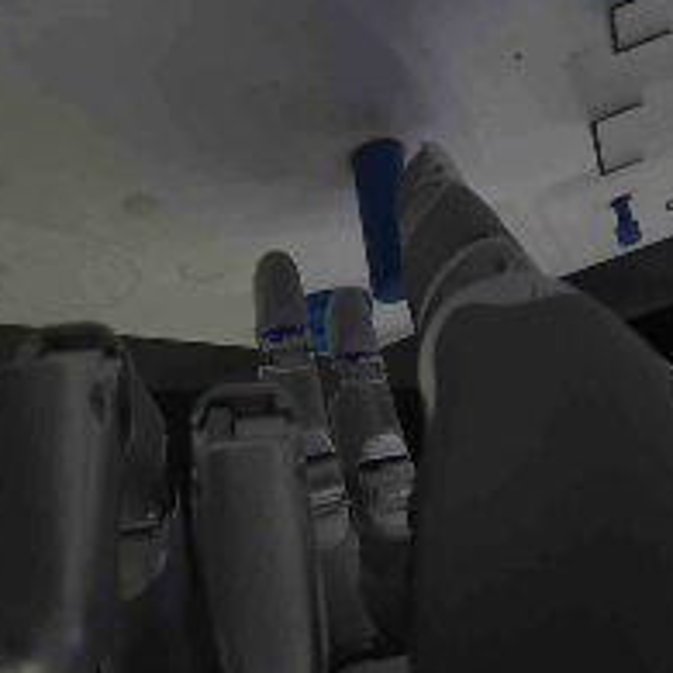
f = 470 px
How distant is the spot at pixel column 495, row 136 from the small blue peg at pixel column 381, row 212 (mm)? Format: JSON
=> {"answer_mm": 55}
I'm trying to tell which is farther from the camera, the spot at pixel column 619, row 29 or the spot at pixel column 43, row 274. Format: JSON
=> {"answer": "spot at pixel column 43, row 274"}
